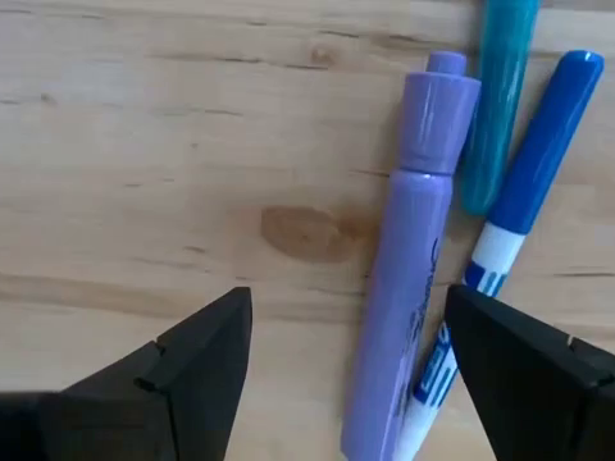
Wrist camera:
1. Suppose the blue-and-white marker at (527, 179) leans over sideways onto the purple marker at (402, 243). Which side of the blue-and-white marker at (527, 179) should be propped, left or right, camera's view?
left
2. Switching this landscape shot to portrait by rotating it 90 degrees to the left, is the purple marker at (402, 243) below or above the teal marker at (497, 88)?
below
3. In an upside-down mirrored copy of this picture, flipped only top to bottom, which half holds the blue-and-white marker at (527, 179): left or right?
right
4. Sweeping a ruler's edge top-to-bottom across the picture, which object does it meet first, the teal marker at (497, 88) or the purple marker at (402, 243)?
the teal marker
